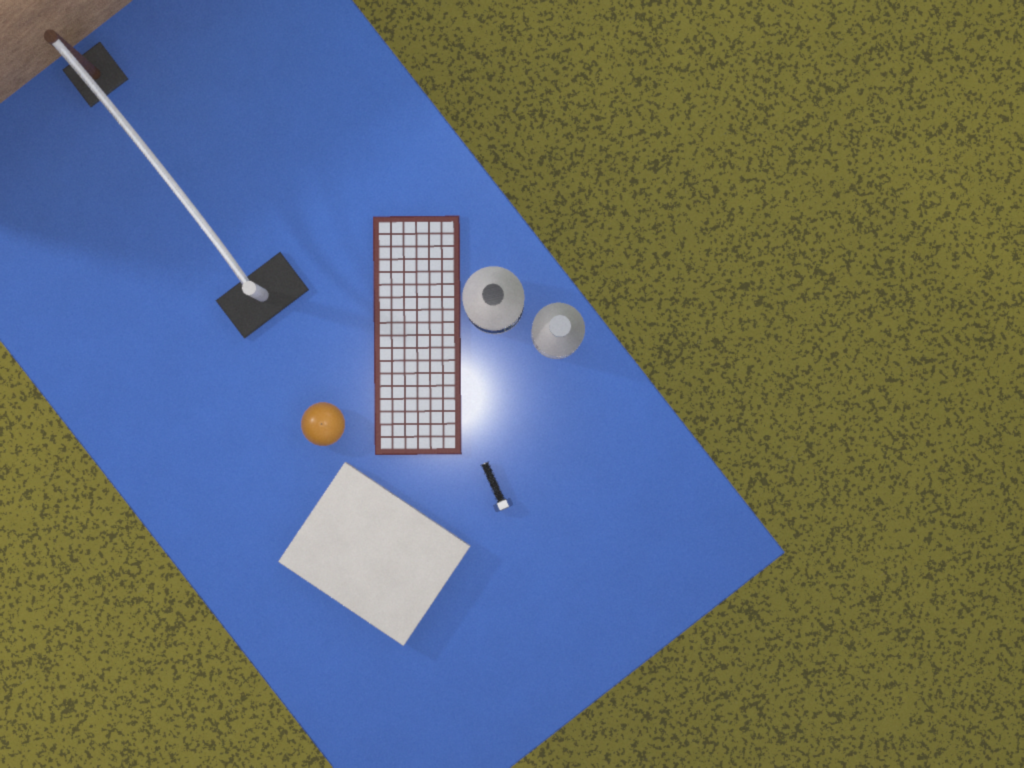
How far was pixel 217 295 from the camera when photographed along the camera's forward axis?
397.3 cm

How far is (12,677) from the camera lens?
460.3 cm

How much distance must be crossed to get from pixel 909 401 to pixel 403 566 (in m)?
1.122

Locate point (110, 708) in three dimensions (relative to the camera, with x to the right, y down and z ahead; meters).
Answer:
(-0.699, 0.565, 4.602)

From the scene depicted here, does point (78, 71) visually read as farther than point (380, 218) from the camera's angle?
No

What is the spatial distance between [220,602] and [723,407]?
107.3 centimetres

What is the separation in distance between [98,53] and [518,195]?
0.924 meters

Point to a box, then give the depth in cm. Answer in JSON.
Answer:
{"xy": [374, 553], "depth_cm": 392.6}

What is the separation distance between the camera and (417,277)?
3.959 metres

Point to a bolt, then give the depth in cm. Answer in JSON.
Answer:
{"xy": [496, 489], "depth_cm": 394.9}

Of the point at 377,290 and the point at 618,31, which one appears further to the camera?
the point at 618,31

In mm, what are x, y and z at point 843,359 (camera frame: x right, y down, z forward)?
(579, -43, 4613)

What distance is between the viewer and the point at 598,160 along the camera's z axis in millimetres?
4619

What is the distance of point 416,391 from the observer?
3953 millimetres

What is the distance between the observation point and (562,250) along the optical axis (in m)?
4.616

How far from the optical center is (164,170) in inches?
149.59

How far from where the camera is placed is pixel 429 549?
3.926 metres

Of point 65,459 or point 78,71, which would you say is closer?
point 78,71

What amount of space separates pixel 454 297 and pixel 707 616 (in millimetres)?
941
